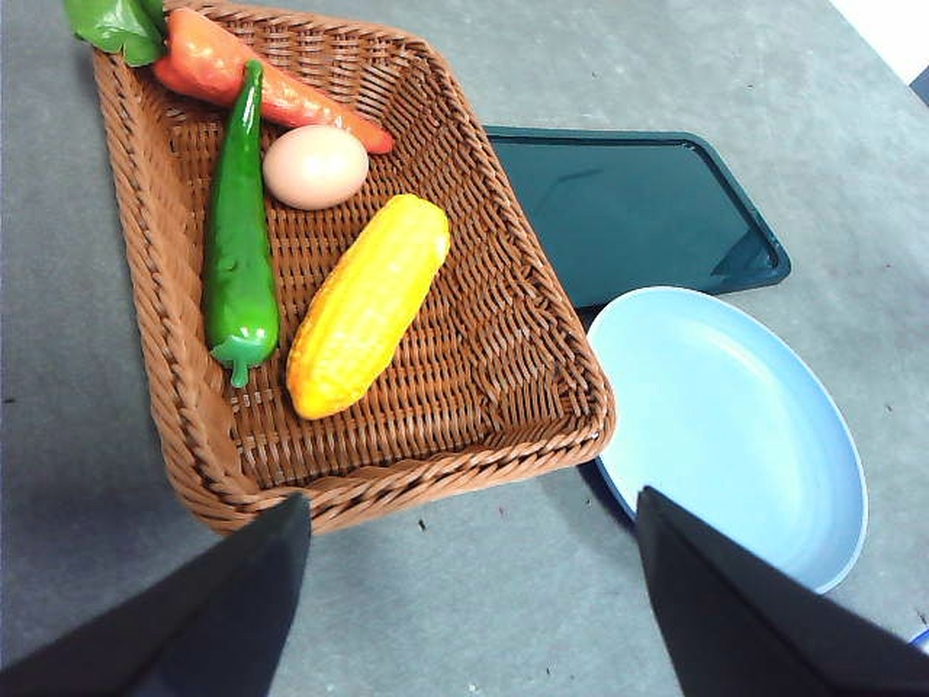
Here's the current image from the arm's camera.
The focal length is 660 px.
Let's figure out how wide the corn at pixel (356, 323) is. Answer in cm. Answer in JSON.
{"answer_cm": 4.4}
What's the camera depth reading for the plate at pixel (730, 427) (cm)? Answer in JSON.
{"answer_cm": 43.2}
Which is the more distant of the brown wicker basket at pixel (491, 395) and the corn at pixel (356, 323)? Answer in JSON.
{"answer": "brown wicker basket"}
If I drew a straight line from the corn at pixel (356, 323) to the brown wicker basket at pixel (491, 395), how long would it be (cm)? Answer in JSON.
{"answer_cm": 9.2}
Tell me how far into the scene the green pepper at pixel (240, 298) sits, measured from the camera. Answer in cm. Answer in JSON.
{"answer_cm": 29.4}
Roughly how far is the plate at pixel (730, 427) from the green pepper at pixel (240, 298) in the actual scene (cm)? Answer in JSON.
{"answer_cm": 31.3}
